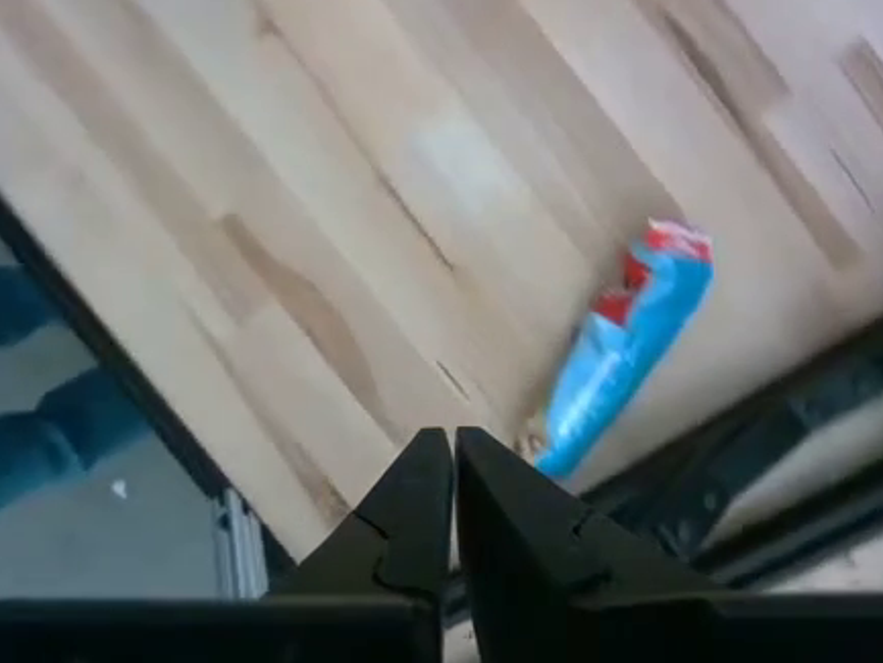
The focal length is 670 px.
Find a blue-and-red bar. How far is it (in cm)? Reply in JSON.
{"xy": [627, 349], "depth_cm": 28.0}
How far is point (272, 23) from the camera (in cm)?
30.8
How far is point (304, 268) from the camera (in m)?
0.334
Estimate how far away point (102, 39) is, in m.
0.334
